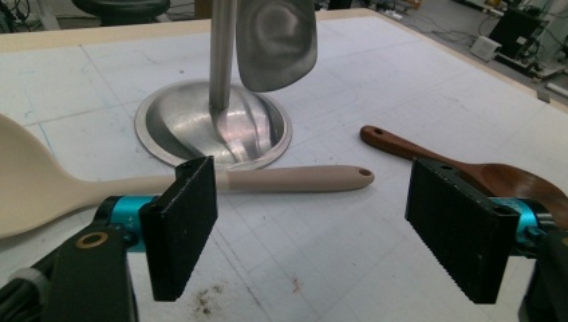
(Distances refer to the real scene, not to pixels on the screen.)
The spot at (492, 230) and the spot at (515, 30) are 315.6 centimeters apart.
The distance from the camera to the spot at (283, 102) is 33.6 centimeters.
The estimated depth of the spot at (418, 164) from the camera is 10.2 centimeters.
Checking the spot at (492, 230) against the spot at (35, 141), the farther from the camera turns out to be the spot at (35, 141).
The spot at (252, 191) appears at a camera distance of 23.4 centimeters.
